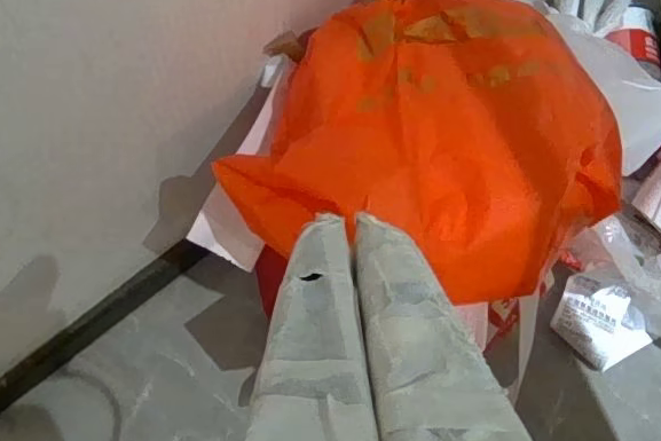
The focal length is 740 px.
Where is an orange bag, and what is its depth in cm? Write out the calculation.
Position in the image: (443, 132)
Endpoints: (310, 39), (545, 268)
Size in the image = sqrt((545 - 310)^2 + (268 - 39)^2) = 328 px
True size ≈ 19.4 cm
Distance from the camera = focal length * true size / size in the image = 740 * 19.4 / 328 = 43.8 cm
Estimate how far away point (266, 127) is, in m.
0.483
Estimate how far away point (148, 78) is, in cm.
42.2
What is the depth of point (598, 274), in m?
0.649
